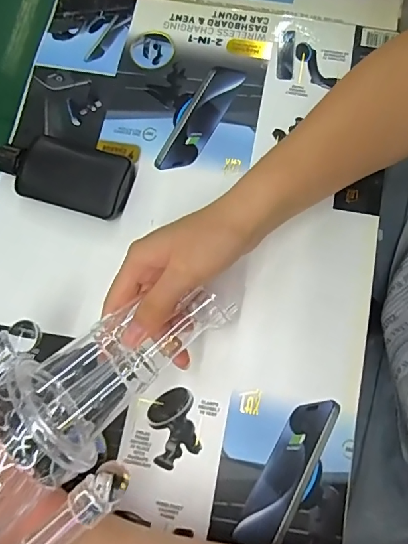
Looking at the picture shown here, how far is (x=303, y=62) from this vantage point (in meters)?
0.38

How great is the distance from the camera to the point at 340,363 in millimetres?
354

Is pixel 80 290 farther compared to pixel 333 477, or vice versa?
pixel 80 290

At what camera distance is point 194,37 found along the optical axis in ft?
1.30

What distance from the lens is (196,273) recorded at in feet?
0.93

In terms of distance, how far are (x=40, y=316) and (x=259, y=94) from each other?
26.8 cm

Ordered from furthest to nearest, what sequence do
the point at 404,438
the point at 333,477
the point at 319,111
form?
the point at 404,438 > the point at 333,477 > the point at 319,111

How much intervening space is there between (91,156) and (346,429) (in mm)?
304

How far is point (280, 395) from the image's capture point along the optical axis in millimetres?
364

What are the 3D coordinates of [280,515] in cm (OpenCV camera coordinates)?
(5.9, 17.1, 35.8)

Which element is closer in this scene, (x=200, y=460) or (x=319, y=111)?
(x=319, y=111)

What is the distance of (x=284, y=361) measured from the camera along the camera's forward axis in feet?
1.19

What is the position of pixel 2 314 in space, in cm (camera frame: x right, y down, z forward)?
(-16.0, 2.8, 40.0)

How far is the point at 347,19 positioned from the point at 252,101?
12.6 centimetres

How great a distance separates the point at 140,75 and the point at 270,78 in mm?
122

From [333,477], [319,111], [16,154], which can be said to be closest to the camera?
[319,111]

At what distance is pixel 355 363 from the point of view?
0.35 meters

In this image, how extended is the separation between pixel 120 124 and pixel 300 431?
298 millimetres

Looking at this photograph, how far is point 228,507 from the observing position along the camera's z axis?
14.32 inches

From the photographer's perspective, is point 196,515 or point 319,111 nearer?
point 319,111

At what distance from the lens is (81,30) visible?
1.354ft

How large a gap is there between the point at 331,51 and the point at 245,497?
1.242ft

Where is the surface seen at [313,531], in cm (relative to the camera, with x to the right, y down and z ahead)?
(8.2, 18.1, 35.4)
